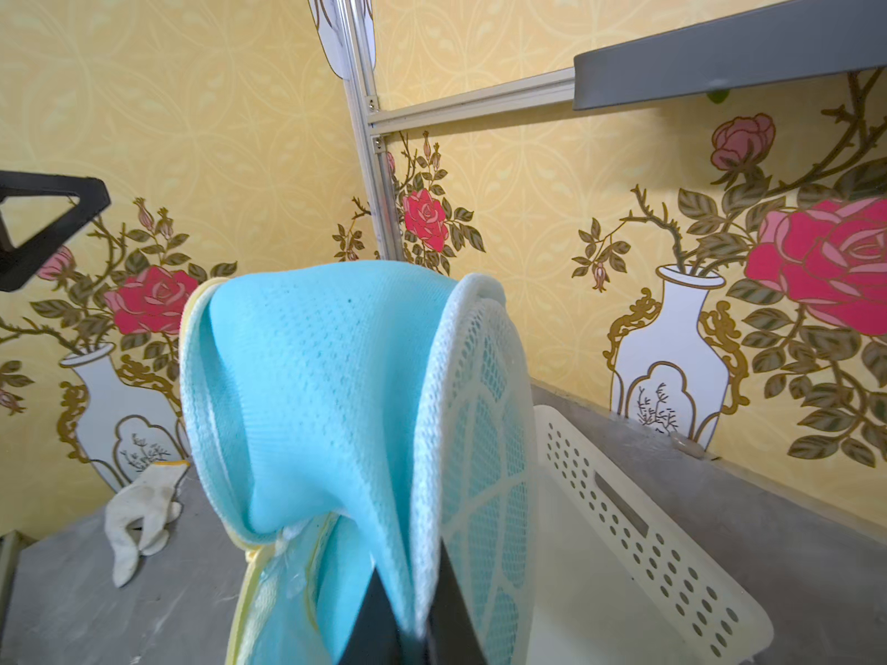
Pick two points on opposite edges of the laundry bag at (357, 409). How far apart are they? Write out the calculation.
Physical span ≈ 8.0 cm
Edges: (357, 262), (357, 617)
Span in pixels = 617 − 262 = 355 px
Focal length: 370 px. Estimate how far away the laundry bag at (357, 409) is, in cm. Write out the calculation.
Depth = focal length × physical span ÷ span in pixels = 370 × 8.0 ÷ 355 = 8.3 cm
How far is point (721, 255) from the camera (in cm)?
38.6
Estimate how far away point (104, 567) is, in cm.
46.8
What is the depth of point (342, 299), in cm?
9.9
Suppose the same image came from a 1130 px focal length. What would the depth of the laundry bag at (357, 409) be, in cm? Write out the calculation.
Depth = focal length × physical span ÷ span in pixels = 1130 × 8.0 ÷ 355 = 25.5 cm
